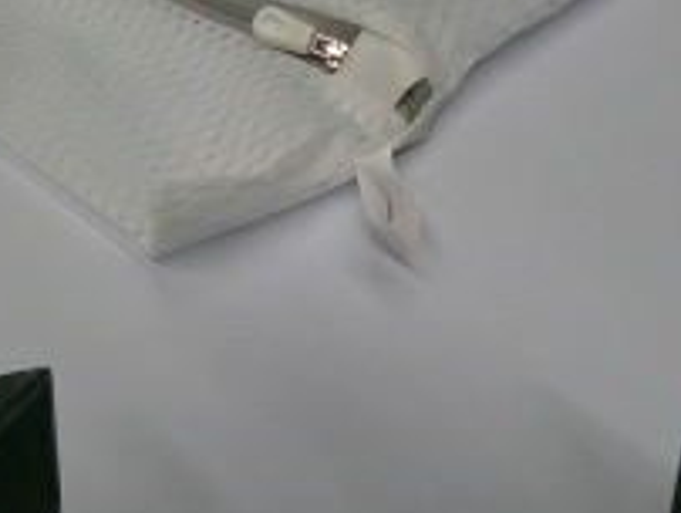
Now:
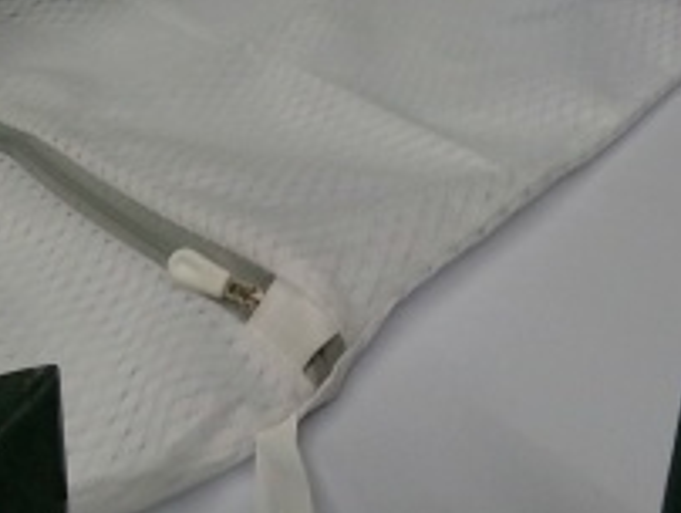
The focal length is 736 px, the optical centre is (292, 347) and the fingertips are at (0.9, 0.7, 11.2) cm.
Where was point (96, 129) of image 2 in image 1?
out of view
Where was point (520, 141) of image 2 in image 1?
out of view
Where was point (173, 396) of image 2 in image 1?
[270, 128]
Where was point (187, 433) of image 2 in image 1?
[290, 150]
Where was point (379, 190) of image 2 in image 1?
out of view
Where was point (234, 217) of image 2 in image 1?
out of view
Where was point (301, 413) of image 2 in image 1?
[394, 146]
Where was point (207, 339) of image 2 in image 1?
[297, 84]
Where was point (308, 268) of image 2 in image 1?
[394, 18]
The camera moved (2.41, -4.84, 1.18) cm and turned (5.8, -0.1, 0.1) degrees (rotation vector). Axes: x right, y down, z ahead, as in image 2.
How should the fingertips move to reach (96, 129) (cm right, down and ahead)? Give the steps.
Same point in image 1: out of view, so can't triangulate
Depth ≈ 26.5 cm
Right of the camera = (x - centre x) * depth / focal length = (96 - 292) * 26.5 / 736 = -7.1 cm
Down from the camera = (y - centre y) * depth / focal length = (129 - 347) * 26.5 / 736 = -7.8 cm
Offset = (right, down, depth) - fingertips = (-7.1, -7.8, 26.5) - (0.9, 0.7, 11.2) = (-8.0, -8.5, 15.3) cm
Would the fingertips close on that exact spot? no
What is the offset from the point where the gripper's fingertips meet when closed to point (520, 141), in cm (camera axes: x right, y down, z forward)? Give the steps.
Same point in image 1: out of view, so can't triangulate
Depth ≈ 26.3 cm
Right of the camera = (x - centre x) * depth / focal length = (520 - 292) * 26.3 / 736 = 8.1 cm
Down from the camera = (y - centre y) * depth / focal length = (141 - 347) * 26.3 / 736 = -7.4 cm
Offset = (right, down, depth) - fingertips = (8.1, -7.4, 26.3) - (0.9, 0.7, 11.2) = (7.2, -8.1, 15.1) cm
Would the fingertips close on that exact spot? no
